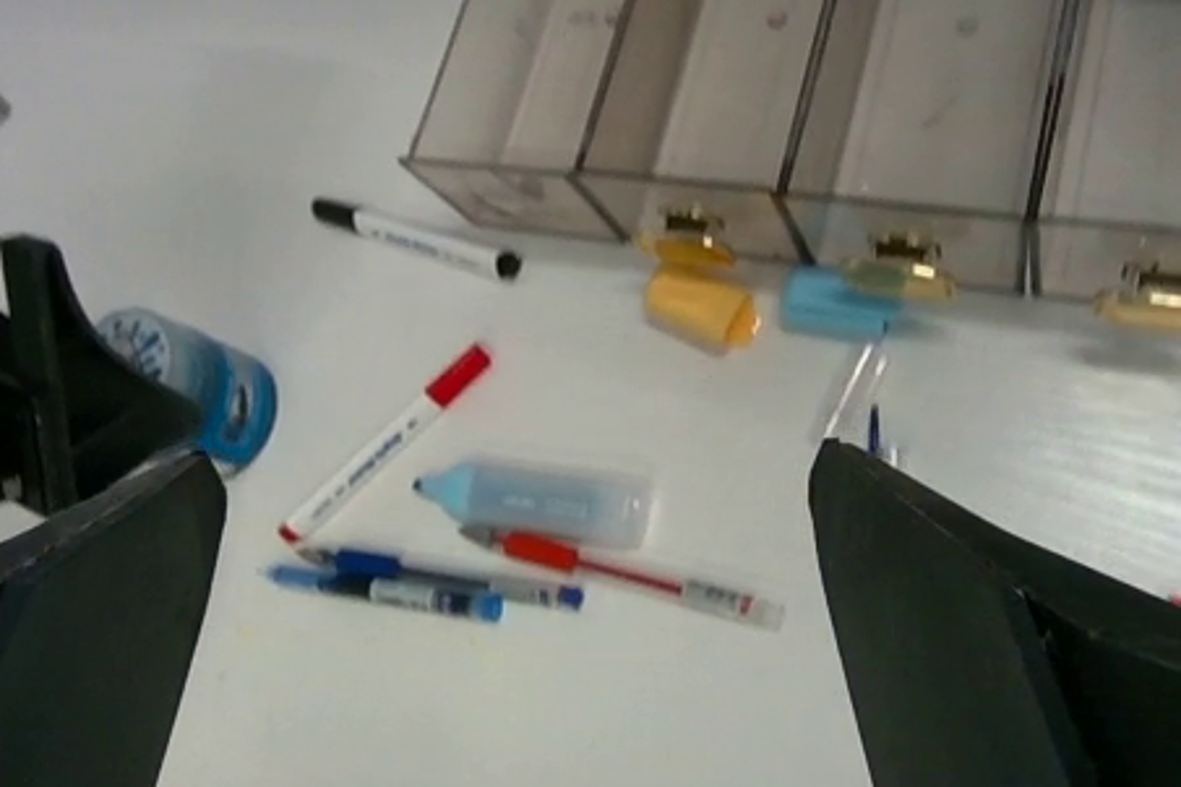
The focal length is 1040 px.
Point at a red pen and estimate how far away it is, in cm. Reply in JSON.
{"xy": [512, 543], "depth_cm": 40.9}
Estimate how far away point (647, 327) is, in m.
0.422
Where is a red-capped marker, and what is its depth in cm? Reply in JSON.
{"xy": [460, 373], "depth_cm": 44.3}
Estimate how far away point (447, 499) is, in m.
0.422
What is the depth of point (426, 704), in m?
0.407
